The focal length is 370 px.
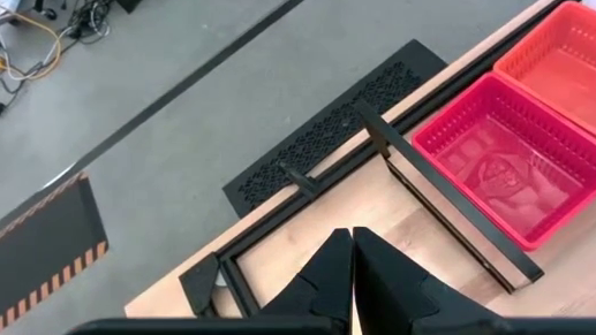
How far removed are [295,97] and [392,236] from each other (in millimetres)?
1310

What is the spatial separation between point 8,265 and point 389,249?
241.8 cm

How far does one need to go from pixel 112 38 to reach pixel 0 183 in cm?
107.6

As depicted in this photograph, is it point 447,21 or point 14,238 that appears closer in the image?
point 447,21

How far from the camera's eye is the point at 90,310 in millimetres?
1636

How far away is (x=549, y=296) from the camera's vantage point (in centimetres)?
37.9

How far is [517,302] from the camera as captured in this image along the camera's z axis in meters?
0.388

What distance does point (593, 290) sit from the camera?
1.208ft

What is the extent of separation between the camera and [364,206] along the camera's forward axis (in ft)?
1.607

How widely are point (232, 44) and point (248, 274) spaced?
1.696 meters

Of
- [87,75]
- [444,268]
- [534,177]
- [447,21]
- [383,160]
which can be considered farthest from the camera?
[87,75]

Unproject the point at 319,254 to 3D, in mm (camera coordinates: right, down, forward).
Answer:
(5, 20, 84)

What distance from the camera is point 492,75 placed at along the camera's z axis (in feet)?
1.265

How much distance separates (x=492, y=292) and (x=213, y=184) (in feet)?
4.599

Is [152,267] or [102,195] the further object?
[102,195]

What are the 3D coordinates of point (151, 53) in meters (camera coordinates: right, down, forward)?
(-0.837, -0.652, 2.192)

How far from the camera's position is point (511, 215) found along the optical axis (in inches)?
14.84

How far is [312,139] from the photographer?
0.889 m

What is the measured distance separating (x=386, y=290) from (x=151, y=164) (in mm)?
1927

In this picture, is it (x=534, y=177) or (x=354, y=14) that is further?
(x=354, y=14)

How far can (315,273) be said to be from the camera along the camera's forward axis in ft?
0.246

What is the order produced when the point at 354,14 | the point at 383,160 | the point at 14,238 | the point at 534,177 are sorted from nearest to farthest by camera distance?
the point at 534,177 < the point at 383,160 < the point at 354,14 < the point at 14,238

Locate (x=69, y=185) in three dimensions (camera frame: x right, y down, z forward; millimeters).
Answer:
(-1197, 98, 2001)
